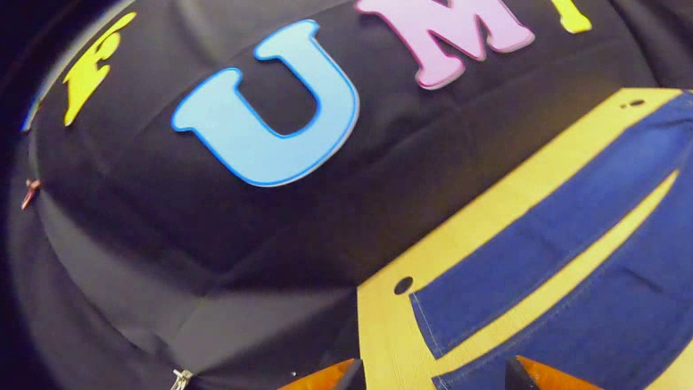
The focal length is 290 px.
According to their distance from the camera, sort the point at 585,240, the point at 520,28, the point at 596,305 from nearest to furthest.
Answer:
the point at 596,305 → the point at 585,240 → the point at 520,28

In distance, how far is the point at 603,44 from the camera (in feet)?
1.650

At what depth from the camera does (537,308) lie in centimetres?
27.6

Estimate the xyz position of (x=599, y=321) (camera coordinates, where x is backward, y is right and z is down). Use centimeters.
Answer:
(-18.6, 26.5, 15.2)

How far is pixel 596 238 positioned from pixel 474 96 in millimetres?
463

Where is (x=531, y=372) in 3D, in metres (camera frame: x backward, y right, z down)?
(-0.086, 0.080, 0.093)

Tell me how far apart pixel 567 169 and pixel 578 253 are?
11.66 inches

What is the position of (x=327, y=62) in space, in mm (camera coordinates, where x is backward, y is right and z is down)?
(-545, -59, -312)

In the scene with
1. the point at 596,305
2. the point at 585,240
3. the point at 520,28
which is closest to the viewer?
the point at 596,305

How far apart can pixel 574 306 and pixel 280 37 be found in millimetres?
742

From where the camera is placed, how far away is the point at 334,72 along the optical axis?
0.552 meters

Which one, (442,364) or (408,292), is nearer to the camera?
(442,364)

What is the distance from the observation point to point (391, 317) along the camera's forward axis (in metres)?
0.498

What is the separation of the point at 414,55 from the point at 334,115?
0.767 feet

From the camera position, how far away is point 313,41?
1.747ft

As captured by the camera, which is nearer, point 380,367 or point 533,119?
point 380,367

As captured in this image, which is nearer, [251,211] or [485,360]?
[485,360]

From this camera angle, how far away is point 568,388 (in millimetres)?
62

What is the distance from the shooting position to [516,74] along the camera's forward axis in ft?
1.883

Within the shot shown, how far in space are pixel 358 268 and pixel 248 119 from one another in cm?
45.2

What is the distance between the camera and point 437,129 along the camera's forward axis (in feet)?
2.012

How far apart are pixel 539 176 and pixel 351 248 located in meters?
0.478

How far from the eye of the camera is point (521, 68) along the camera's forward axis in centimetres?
56.7
